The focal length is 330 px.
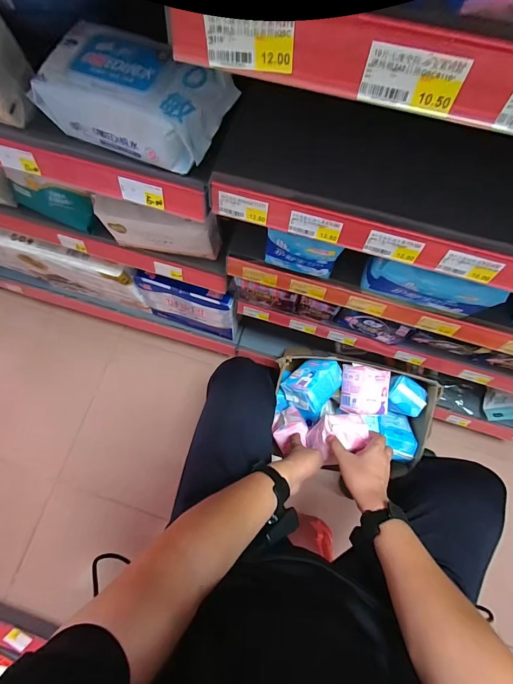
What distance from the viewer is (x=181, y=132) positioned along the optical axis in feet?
1.118

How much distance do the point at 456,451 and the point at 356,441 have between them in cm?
57.0

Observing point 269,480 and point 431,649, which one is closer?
point 431,649

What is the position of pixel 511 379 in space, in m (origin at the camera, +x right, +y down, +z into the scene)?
(0.528, 0.077, 0.682)

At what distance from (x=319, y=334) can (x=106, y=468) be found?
85.4 centimetres

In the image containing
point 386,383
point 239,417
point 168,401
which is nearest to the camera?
point 239,417

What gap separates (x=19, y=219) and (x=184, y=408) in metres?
0.716

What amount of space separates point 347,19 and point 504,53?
0.092 metres

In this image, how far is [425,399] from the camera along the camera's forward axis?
767mm

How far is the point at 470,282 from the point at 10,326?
1.386 m

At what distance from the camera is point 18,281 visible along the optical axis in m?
1.064

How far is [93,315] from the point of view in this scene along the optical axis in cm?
110.9

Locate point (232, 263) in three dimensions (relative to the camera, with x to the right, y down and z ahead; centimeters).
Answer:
(-4.0, -13.1, 55.2)

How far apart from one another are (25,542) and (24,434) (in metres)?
0.318

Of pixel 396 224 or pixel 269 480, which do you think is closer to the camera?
pixel 396 224

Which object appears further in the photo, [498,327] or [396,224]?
[498,327]

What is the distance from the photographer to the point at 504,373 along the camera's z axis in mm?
676

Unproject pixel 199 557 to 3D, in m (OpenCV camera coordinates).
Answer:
(-0.061, 0.229, 0.348)

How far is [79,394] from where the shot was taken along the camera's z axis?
1.129 meters

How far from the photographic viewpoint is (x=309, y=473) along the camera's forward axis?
1.829 feet

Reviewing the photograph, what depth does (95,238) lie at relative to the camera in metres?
0.680

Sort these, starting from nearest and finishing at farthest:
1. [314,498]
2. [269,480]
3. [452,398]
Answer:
[269,480] → [452,398] → [314,498]

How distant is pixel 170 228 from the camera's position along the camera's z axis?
1.825ft
